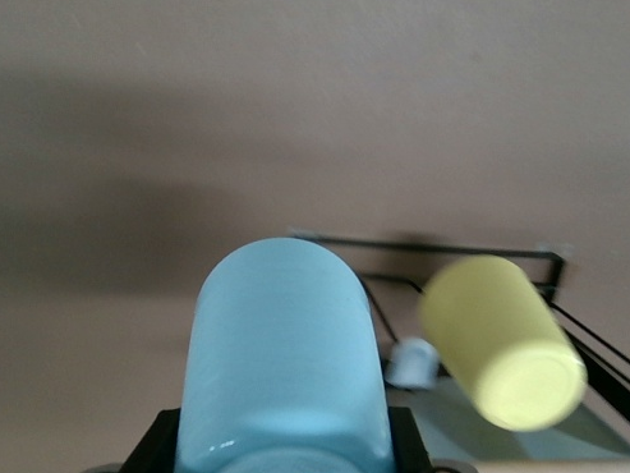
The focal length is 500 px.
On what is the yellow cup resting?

A black wire rack

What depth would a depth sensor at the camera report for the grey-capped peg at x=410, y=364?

29.2 cm.

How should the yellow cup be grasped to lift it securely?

Grip its sides gently and evenly

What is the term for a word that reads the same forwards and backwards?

A palindrome

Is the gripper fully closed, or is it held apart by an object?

Held apart by an object

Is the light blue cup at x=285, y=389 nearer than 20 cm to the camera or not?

Yes.

